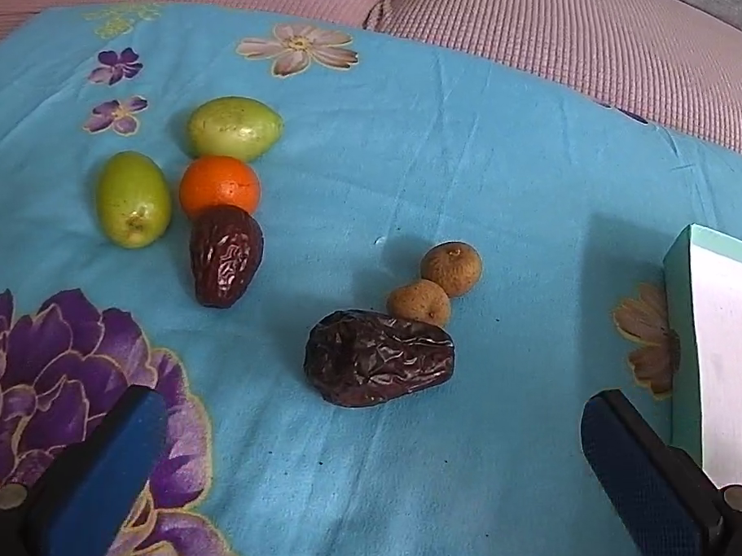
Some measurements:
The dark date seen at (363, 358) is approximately 3 centimetres in width.
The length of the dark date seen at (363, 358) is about 6 centimetres.
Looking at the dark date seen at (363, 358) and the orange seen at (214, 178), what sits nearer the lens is the dark date.
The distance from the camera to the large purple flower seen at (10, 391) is 16 centimetres.
